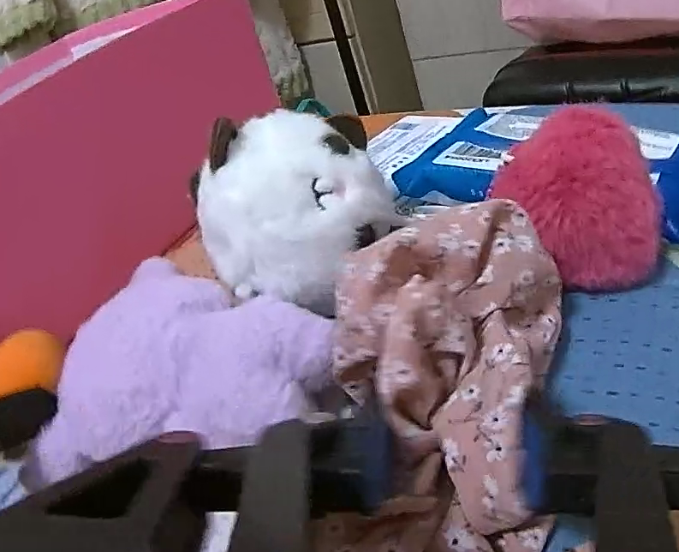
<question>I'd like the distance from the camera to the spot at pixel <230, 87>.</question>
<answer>36.1 cm</answer>
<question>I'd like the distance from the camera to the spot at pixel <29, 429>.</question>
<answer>19.3 cm</answer>
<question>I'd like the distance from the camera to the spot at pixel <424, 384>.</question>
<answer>12.4 cm</answer>
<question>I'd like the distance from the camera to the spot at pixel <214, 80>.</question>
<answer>34.8 cm</answer>
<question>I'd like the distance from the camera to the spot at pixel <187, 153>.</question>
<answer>33.7 cm</answer>
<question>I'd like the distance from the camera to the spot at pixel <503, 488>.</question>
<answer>11.2 cm</answer>
